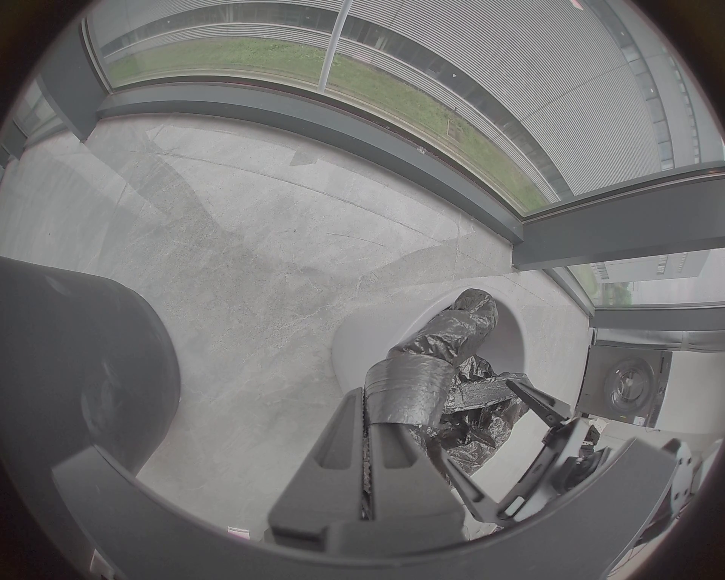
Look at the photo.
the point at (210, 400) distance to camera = 0.27 meters
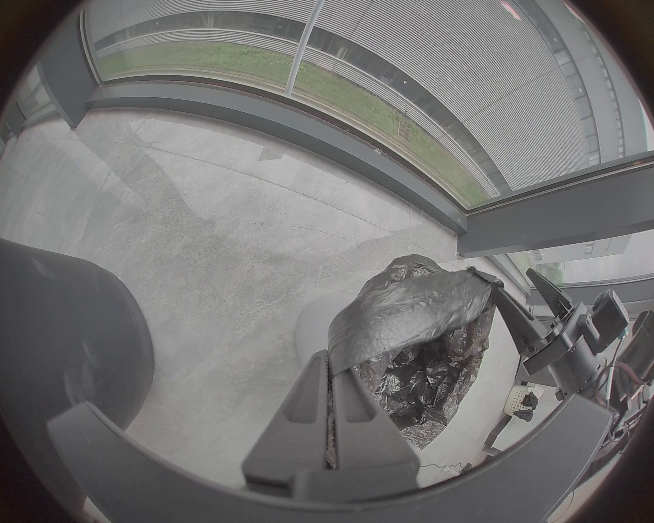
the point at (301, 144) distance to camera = 0.37 meters
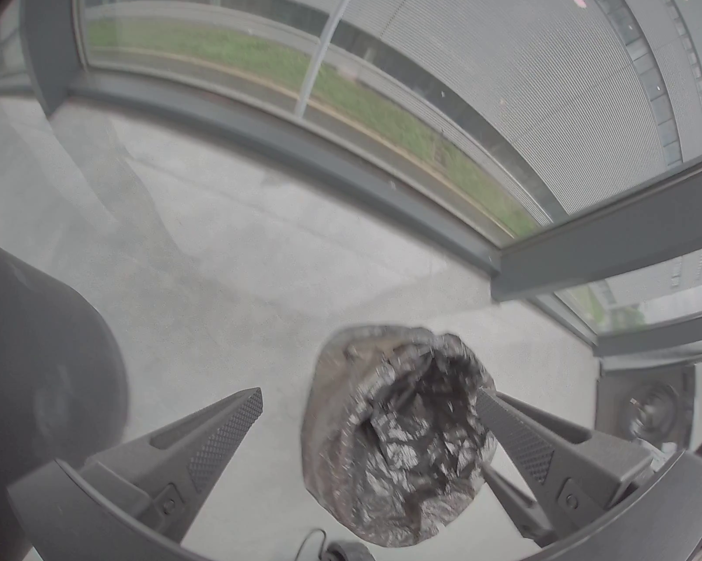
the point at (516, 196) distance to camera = 0.46 meters
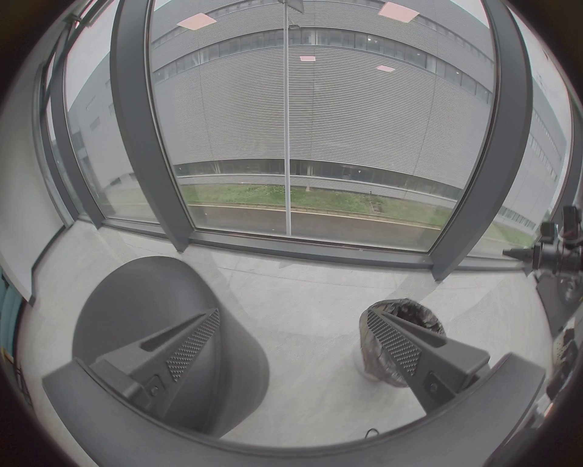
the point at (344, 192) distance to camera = 0.62 meters
